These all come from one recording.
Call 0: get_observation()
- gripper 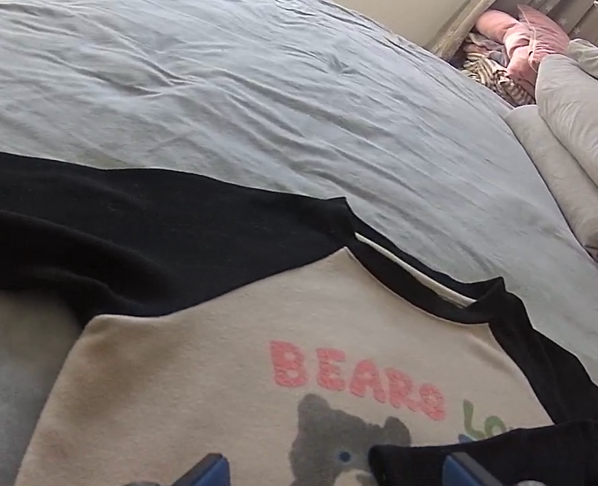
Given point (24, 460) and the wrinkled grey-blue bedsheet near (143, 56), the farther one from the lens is the wrinkled grey-blue bedsheet near (143, 56).
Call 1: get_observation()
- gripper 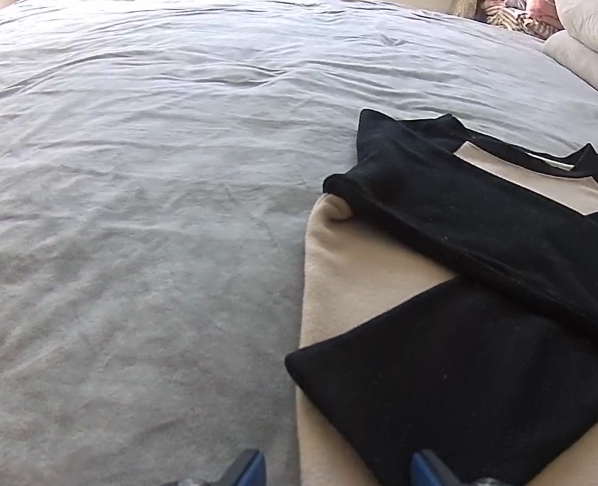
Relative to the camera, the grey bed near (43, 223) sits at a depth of 26cm.
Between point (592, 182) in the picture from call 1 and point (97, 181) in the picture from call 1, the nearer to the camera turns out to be point (97, 181) in the picture from call 1.
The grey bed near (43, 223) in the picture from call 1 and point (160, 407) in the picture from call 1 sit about 15cm from each other.
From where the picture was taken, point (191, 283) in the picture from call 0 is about 25cm away.
